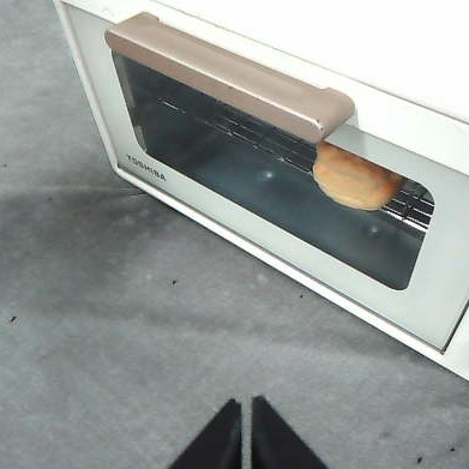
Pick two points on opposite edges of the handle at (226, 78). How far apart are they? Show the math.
Real size ≈ 2.3 cm
Opposite edges: (218, 100), (236, 55)
Size in pixels = √((236 - 218)² + (100 - 55)²) = 48 px
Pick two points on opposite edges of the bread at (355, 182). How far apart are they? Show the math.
Real size ≈ 4.8 cm
Opposite edges: (315, 164), (389, 198)
Size in pixels = √((389 - 315)² + (198 - 164)²) = 81 px
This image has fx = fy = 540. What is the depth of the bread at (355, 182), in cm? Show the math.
Depth = focal length · real size / size in pixels = 540 · 4.8 / 81 = 32.0 cm
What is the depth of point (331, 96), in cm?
23.7
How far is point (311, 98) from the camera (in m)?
0.23
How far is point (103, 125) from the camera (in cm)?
42.5
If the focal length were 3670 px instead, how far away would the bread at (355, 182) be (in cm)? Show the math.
Depth = focal length · real size / size in pixels = 3670 · 4.8 / 81 = 217.5 cm
